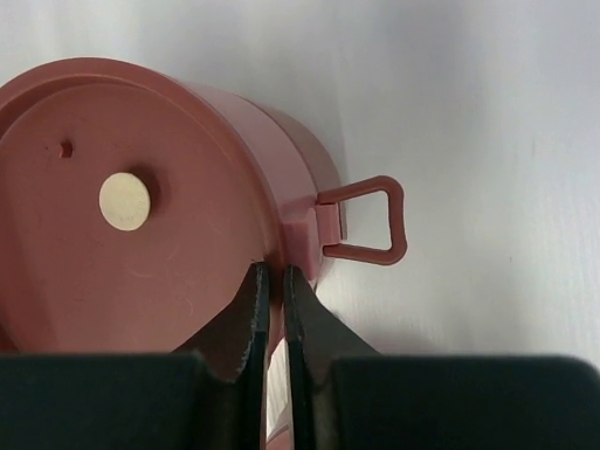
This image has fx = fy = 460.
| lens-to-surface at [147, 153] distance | 16.0 centimetres |
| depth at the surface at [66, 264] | 17.7 centimetres |
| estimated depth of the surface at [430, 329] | 30.4 centimetres |
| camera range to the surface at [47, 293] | 18.1 centimetres |
